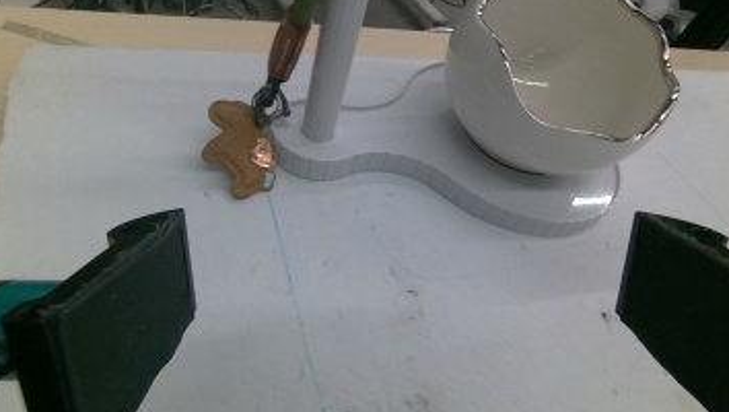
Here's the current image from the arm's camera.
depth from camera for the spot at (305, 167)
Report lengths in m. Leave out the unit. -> 0.260
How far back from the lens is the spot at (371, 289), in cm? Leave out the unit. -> 22.9
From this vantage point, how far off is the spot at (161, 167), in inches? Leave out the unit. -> 9.7
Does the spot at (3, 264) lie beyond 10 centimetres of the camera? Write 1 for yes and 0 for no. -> 1
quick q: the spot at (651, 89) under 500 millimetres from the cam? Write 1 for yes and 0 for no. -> 1
